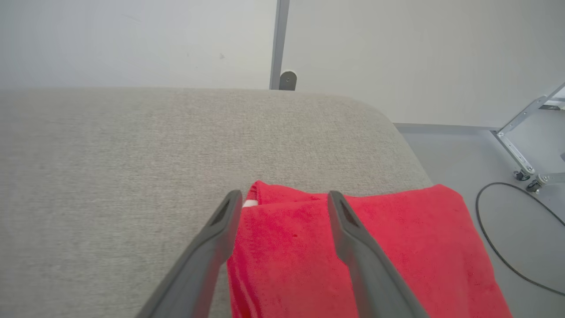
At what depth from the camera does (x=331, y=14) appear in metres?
0.39

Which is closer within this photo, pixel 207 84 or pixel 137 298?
pixel 137 298

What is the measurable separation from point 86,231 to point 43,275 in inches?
1.40

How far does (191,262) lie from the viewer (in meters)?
0.07

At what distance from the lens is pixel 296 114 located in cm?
27.8

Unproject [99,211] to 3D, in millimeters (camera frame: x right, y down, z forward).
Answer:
(-143, 27, 167)

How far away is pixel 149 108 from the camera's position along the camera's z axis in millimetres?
257

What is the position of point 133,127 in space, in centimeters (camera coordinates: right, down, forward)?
(-16.2, -5.4, 23.3)

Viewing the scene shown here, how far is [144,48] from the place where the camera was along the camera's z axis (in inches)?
15.26

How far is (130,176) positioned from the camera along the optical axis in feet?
0.62

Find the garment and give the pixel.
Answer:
(397, 247)

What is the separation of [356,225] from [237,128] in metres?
0.20

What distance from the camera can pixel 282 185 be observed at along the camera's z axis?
206 millimetres

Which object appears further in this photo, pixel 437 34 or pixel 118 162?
pixel 437 34

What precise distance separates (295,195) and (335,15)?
38.2 cm

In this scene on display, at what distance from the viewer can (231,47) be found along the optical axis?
409 millimetres

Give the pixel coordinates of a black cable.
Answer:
(496, 251)

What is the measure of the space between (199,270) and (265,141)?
7.44 inches

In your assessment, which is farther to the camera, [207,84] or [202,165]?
[207,84]

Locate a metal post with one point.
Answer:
(280,43)
